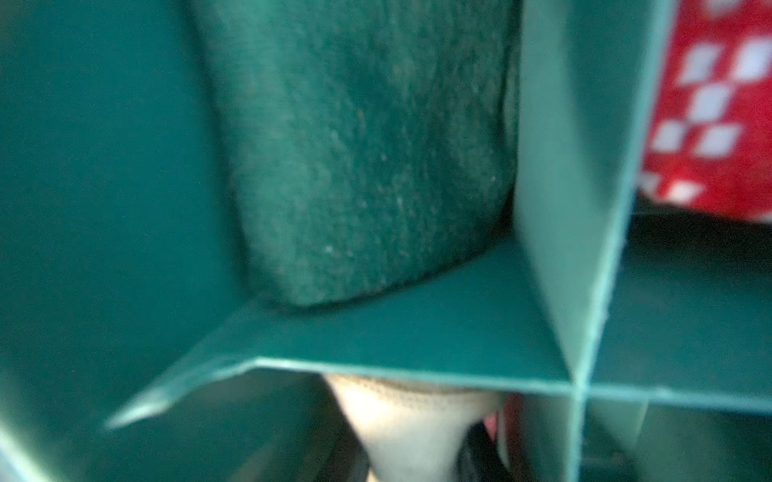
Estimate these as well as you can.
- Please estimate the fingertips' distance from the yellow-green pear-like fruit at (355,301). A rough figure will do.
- not in this picture
